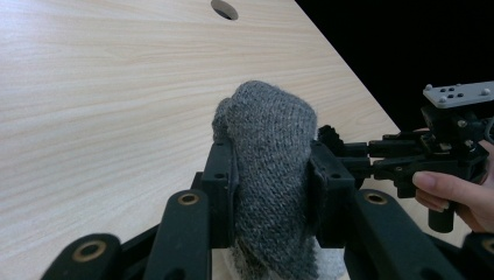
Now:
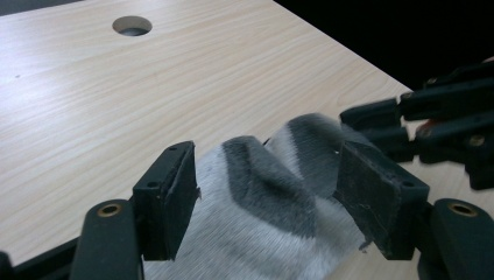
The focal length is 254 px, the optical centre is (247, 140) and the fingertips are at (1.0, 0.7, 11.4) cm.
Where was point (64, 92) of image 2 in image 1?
[182, 43]
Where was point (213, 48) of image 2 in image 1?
[280, 50]
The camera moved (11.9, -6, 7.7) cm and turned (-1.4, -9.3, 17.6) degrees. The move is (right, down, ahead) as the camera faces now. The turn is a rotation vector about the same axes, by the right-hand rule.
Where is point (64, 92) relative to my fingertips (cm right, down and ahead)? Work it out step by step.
Same point in image 1: (182, 43)
Lens distortion: small
With the camera's turn undone = (182, 43) rotated by (1.4, 9.3, -17.6) degrees = (197, 57)
Shift in x = 197 - 64 = 133 px
Pixels from centre = 197 - 247 = -50 px
Depth = (focal length × move right - pixels from centre × move ahead) / shift = (254 × 11.9 - (-50) × 7.7) / 133 = (3022.6 - (-385)) / 133 = 3407.6 / 133 = 25.6 cm
Right of the camera ≈ -18.6 cm
Down from the camera ≈ -4.8 cm
From the fingertips = (right, down, depth) - fingertips = (-18.6, -4.8, 25.6) - (1.0, 0.7, 11.4) = (-19.6, -5.5, 14.2) cm
Would the fingertips close on that exact spot? no
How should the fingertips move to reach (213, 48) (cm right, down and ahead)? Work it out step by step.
Same point in image 1: (280, 50)
Lens distortion: small
With the camera's turn undone = (280, 50) rotated by (1.4, 9.3, -17.6) degrees = (292, 28)
Shift in x = 292 - 213 = 79 px
Pixels from centre = 292 - 247 = 45 px
Depth = (focal length × move right - pixels from centre × move ahead) / shift = (254 × 11.9 - 45 × 7.7) / 79 = (3022.6 - 346.5) / 79 = 2676.1 / 79 = 33.9 cm
Right of the camera = (x - centre x) × depth / focal length = (213 - 247) × 33.9 / 254 = -4.5 cm
Down from the camera = (y - centre y) × depth / focal length = (48 - 140) × 33.9 / 254 = -12.3 cm
From the fingertips = (right, down, depth) - fingertips = (-4.5, -12.3, 33.9) - (1.0, 0.7, 11.4) = (-5.5, -13.0, 22.5) cm
Would the fingertips close on that exact spot? no
